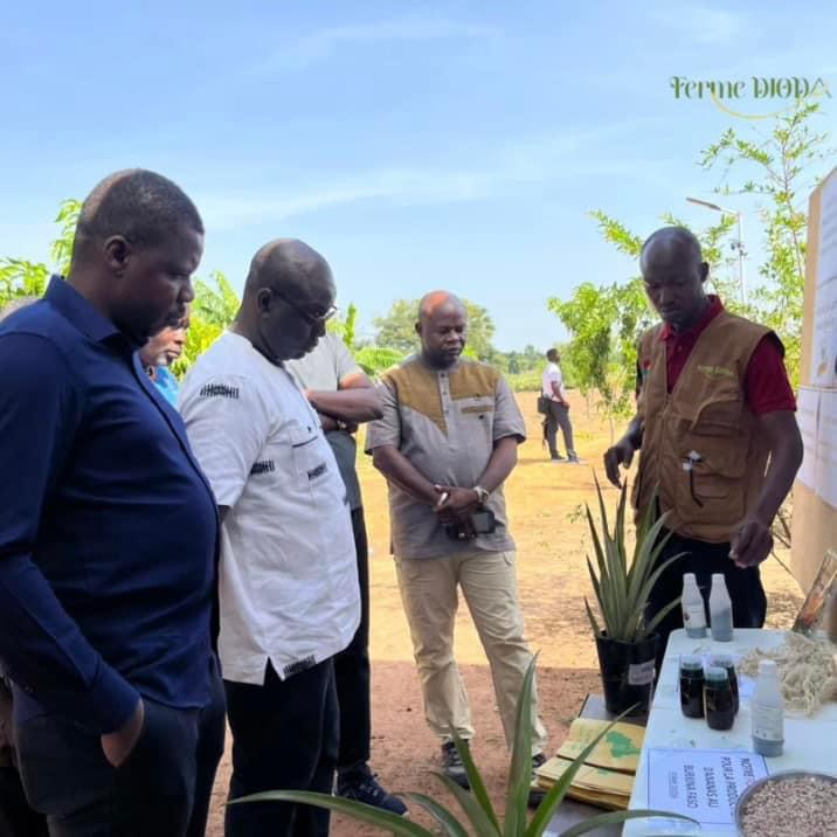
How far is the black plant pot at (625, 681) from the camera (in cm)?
267.2
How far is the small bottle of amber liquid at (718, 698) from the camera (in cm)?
188.9
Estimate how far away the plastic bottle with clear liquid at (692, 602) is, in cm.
254.3
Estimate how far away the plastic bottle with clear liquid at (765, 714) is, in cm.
177.4
